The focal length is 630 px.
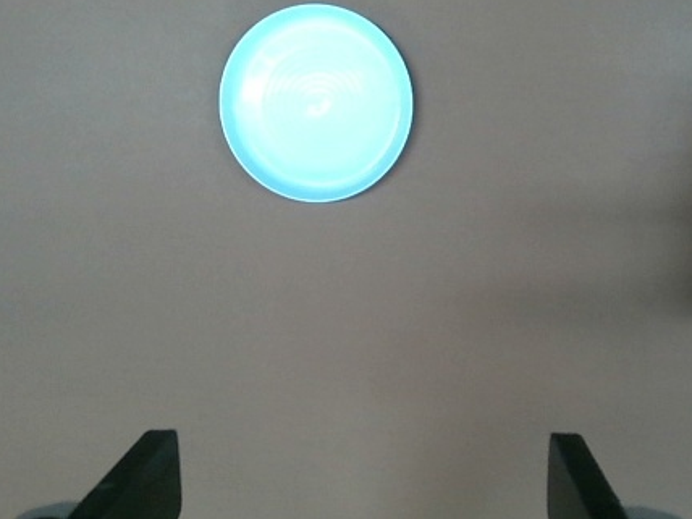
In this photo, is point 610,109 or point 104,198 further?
point 104,198

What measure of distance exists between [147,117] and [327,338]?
0.936 ft

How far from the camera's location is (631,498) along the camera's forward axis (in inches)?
25.74

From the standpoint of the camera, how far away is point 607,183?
0.590m

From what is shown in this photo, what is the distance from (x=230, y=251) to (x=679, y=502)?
1.784ft

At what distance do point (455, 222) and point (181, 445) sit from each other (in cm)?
38.1

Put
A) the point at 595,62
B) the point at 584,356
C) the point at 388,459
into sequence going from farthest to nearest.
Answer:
the point at 388,459, the point at 584,356, the point at 595,62

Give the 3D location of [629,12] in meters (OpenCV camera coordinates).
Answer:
(0.266, -0.232, 0.554)

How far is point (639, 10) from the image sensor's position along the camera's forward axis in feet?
1.815

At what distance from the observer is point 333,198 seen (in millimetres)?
612

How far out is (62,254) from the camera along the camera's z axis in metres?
0.673

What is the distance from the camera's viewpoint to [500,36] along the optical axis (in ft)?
1.883

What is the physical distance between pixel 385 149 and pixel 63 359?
0.410m

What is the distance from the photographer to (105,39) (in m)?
0.621

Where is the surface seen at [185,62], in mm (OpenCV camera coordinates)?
(-155, -192, 616)

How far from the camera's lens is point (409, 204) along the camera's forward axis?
618 mm

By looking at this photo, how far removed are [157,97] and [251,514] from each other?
455 mm

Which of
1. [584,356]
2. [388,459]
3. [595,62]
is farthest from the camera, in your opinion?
[388,459]

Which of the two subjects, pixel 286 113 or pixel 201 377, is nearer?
pixel 286 113

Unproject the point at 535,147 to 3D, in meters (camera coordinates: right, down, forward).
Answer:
(0.185, -0.109, 0.591)

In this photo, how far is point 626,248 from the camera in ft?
1.969

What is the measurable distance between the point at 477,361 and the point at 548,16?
347 millimetres

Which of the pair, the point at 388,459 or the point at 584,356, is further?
the point at 388,459
